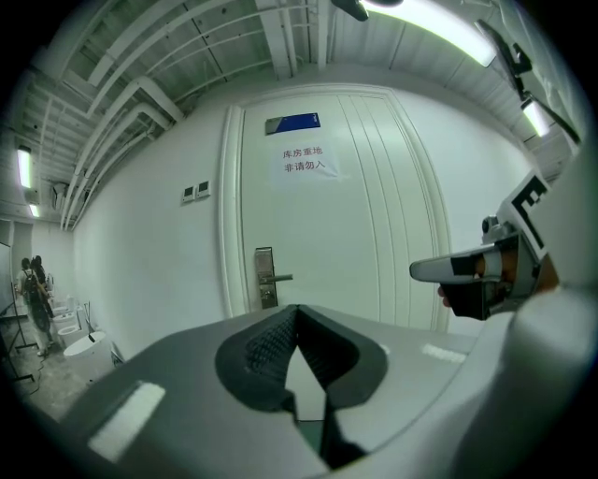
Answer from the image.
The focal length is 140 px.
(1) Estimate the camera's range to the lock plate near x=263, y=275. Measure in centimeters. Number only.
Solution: 55.6
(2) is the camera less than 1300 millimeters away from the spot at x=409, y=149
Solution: Yes
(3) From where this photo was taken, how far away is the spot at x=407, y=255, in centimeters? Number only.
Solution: 51.5
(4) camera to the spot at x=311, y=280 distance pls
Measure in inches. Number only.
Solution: 21.5
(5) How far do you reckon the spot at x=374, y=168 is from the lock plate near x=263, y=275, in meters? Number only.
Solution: 0.674
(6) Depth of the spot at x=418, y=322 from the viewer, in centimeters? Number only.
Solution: 48.2
